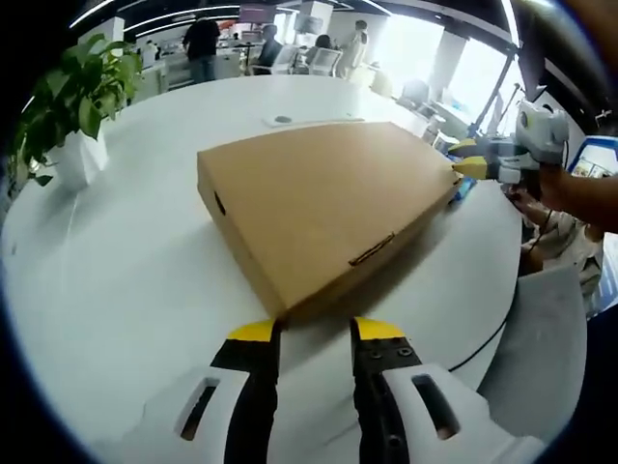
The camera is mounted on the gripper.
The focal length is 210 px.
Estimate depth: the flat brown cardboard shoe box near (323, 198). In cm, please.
13.3 cm
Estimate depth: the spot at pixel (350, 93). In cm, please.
72.6 cm
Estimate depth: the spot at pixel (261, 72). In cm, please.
187.0 cm
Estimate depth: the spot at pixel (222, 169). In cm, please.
13.4 cm
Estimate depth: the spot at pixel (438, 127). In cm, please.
34.9 cm
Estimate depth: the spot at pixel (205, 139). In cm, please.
32.1 cm
